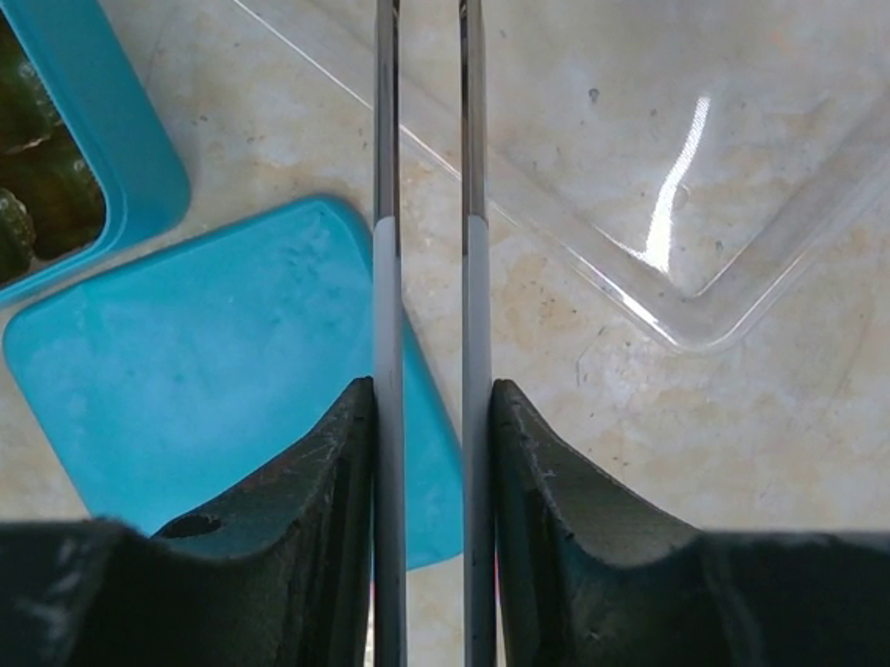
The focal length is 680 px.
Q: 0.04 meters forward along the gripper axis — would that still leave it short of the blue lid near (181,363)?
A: yes
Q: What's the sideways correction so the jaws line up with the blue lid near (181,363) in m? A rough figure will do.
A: 0.12 meters to the left
